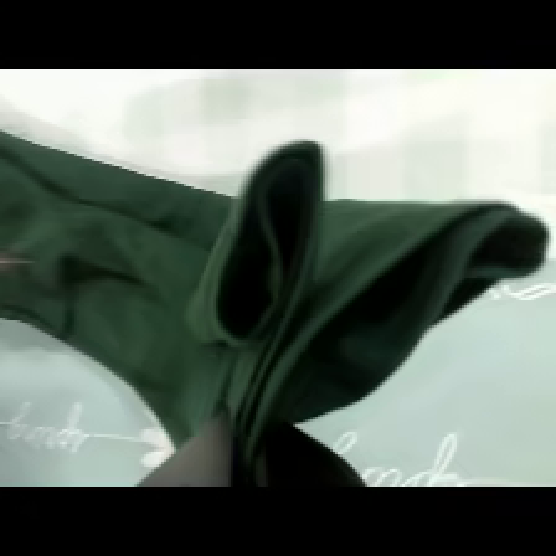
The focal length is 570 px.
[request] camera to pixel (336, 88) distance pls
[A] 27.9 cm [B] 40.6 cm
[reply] B
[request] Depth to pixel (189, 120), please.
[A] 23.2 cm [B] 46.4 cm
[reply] B
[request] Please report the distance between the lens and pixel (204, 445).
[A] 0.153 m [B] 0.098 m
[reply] A
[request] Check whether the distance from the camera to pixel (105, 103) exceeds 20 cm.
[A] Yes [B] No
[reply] A
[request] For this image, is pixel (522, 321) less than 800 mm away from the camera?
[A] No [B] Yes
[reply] B
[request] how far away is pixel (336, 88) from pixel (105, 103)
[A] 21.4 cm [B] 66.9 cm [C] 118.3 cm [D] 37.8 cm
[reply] A
